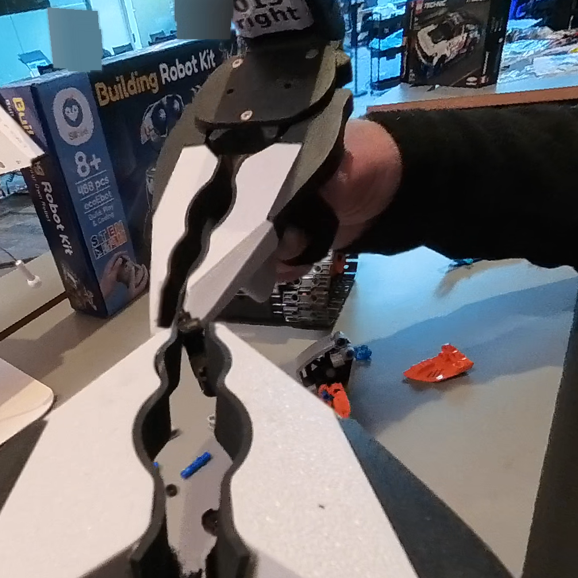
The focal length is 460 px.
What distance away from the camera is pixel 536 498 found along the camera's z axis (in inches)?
9.91

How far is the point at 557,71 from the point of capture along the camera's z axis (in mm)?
1743

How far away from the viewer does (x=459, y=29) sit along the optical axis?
1838mm

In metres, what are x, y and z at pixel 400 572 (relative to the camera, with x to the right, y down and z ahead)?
(0.016, 0.041, 0.064)

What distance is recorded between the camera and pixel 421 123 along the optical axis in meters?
0.311

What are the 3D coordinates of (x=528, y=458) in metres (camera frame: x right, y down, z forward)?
(0.133, 0.101, 0.284)

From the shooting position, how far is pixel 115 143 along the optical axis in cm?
46.7

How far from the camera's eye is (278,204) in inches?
8.29

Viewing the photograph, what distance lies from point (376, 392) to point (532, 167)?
0.163 m

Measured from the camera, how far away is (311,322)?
418mm

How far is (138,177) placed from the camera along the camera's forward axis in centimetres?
50.1

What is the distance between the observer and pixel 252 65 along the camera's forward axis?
0.259 m

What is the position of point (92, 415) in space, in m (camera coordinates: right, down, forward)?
(-0.041, 0.026, 0.086)
